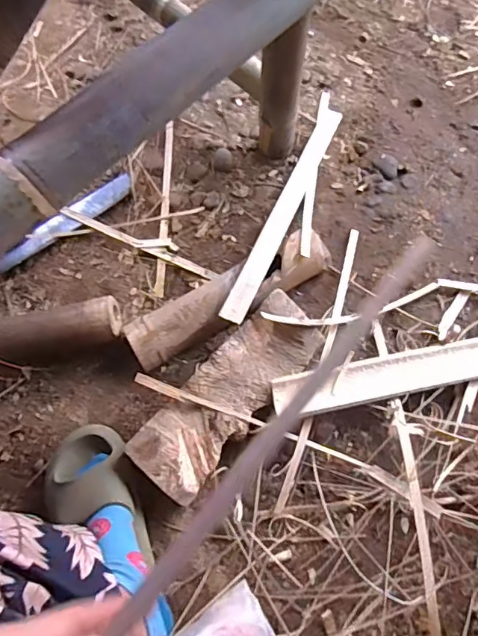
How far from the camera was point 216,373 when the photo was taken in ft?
2.26

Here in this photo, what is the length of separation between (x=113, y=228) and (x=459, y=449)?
608mm

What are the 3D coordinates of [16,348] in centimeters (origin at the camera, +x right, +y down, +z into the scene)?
(-30.6, 3.8, 72.7)

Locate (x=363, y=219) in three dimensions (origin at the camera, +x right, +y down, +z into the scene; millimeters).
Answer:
(203, -163, 808)

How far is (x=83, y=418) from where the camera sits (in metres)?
0.73

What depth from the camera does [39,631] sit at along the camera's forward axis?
0.976 ft

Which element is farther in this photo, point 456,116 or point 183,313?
point 456,116

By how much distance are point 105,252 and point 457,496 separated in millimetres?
617

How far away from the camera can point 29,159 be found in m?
0.44

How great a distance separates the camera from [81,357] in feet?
2.45

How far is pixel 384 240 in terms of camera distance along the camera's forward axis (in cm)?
81.0

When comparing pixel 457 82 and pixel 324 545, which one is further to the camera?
pixel 457 82

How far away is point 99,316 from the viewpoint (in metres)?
0.71

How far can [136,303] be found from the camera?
779 millimetres

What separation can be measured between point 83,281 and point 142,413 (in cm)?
22.4

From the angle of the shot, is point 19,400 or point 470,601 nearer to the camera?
point 470,601

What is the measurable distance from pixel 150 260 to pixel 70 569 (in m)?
0.42

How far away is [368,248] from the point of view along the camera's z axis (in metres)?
0.81

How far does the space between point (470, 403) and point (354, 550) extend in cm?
25.3

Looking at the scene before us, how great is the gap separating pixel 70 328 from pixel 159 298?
0.14m

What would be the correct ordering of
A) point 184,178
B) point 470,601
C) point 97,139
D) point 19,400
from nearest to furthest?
point 97,139 → point 470,601 → point 19,400 → point 184,178

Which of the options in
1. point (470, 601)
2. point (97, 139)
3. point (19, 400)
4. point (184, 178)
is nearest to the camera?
point (97, 139)

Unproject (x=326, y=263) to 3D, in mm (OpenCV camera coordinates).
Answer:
(131, -84, 754)
